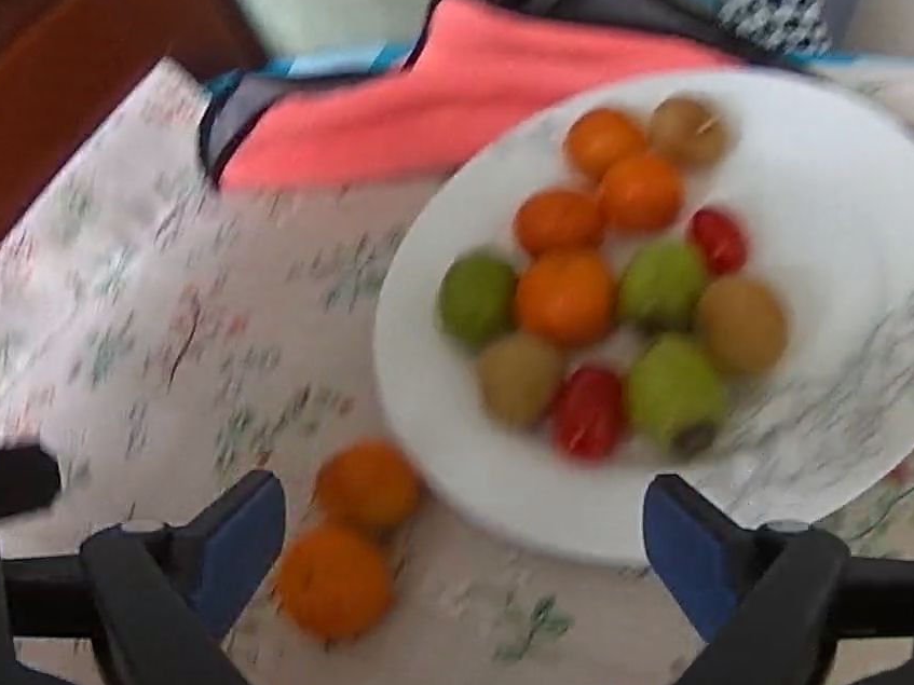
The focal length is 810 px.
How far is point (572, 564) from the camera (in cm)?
21.1
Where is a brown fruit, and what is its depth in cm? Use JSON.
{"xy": [690, 129], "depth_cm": 27.6}
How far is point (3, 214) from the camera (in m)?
0.399
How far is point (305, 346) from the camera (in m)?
0.310
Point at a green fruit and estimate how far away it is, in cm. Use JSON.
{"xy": [678, 402], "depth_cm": 20.8}
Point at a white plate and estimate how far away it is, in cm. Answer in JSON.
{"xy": [863, 232], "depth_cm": 24.2}
